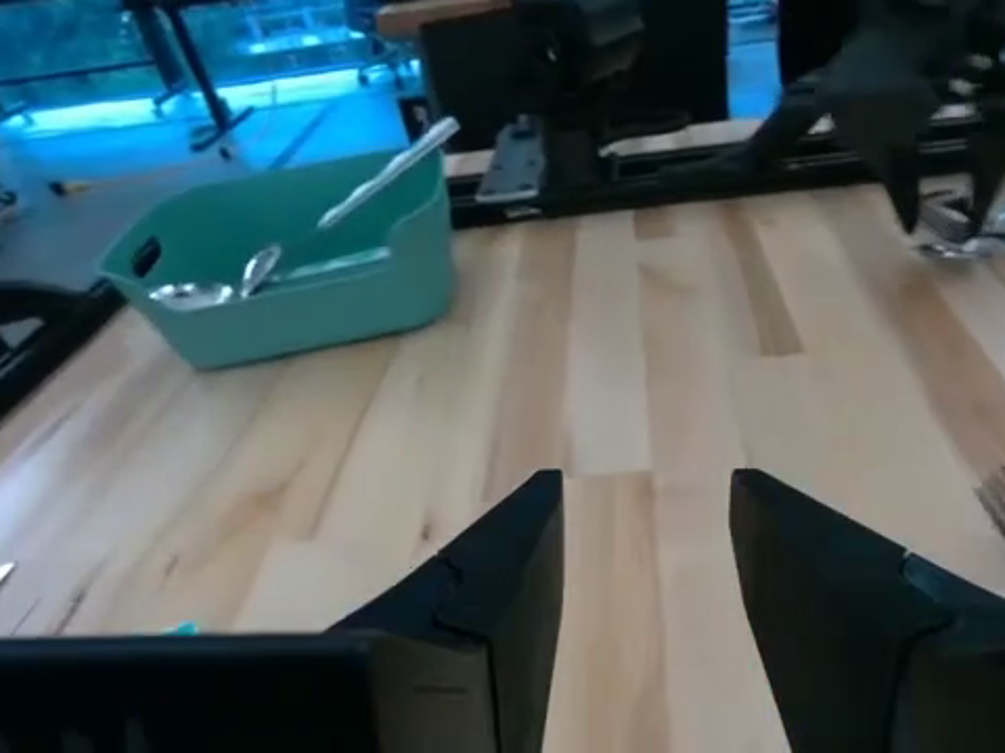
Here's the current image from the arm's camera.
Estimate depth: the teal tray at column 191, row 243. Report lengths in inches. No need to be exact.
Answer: 19 in
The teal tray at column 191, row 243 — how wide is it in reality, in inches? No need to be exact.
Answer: 8 in
